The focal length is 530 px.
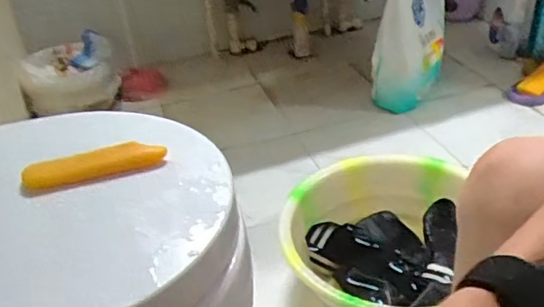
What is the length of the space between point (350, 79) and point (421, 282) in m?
0.77

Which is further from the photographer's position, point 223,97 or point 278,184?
point 223,97

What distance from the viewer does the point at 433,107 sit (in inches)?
52.98

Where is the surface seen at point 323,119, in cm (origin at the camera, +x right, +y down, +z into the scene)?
(12.5, -8.4, 129.4)

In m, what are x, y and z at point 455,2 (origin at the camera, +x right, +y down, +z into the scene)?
(0.576, -0.474, 1.661)

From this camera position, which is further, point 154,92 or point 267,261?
point 154,92

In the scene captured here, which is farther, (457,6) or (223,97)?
(457,6)

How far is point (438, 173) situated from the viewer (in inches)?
38.58

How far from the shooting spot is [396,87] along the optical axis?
1332mm

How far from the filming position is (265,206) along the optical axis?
1.15m

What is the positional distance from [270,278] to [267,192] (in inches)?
10.01

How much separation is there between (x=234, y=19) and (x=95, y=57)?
16.43 inches

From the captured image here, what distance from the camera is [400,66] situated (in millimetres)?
1314

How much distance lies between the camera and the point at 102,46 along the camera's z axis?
1.21 m

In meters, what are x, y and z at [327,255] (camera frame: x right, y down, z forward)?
(0.093, 0.173, 0.891)

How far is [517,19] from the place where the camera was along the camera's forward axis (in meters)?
1.43

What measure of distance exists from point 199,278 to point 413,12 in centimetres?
100.7

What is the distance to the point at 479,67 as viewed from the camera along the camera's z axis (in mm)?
1402

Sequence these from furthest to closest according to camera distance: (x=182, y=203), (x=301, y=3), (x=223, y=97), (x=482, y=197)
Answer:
(x=301, y=3)
(x=223, y=97)
(x=182, y=203)
(x=482, y=197)

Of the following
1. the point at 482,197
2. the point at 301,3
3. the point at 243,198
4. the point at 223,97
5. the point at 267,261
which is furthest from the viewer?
the point at 301,3

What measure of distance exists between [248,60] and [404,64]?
40.5 centimetres

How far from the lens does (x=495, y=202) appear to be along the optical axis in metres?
0.35

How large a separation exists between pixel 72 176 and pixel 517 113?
1155 millimetres
